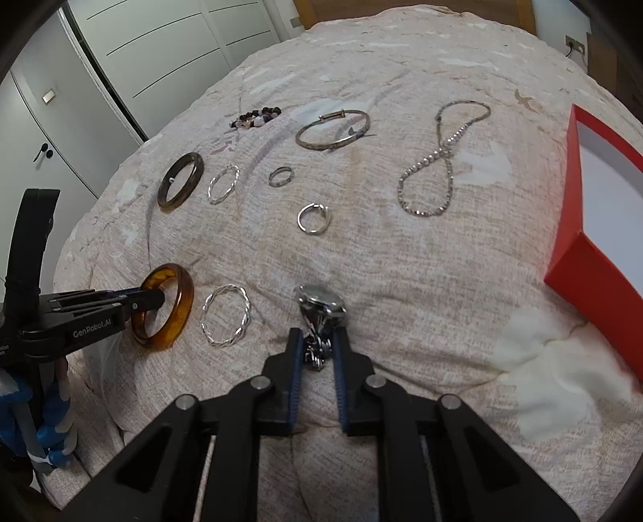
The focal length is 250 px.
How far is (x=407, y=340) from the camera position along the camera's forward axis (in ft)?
0.304

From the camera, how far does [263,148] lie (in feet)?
0.678

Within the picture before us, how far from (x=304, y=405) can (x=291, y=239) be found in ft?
0.294

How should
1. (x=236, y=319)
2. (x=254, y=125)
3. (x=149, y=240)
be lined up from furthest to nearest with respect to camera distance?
(x=254, y=125) → (x=149, y=240) → (x=236, y=319)

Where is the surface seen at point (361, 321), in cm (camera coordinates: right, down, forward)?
(1.9, 2.2, 10.4)

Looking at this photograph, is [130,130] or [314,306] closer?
[314,306]

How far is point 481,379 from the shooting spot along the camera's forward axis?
73 mm

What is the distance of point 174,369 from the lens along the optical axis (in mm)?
129

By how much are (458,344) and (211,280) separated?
0.475ft

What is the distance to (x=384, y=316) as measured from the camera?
3.98 inches

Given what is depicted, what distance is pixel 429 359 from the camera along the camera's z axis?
8.6 cm

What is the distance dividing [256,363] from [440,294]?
92mm

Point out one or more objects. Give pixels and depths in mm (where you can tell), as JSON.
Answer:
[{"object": "thin silver bracelet", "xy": [331, 128]}, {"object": "silver wristwatch", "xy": [321, 301], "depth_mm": 106}, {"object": "wooden headboard", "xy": [459, 5]}, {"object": "chain necklace", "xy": [442, 160]}, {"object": "beaded bracelet", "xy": [254, 117]}, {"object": "red box", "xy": [586, 264]}]

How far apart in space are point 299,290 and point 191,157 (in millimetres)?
240

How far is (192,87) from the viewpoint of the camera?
89.1cm

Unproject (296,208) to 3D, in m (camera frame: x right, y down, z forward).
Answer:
(-0.014, -0.039, 0.153)

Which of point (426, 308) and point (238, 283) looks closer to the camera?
point (426, 308)

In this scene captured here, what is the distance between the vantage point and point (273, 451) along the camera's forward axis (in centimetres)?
8.9
